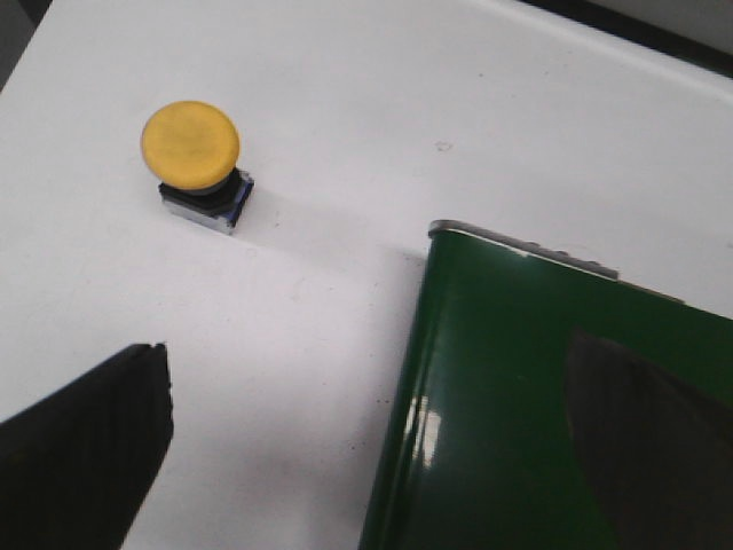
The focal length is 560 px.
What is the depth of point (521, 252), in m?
0.240
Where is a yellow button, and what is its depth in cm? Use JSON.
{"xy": [189, 143], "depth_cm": 22.6}
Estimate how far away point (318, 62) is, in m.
0.330
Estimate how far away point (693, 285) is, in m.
0.326
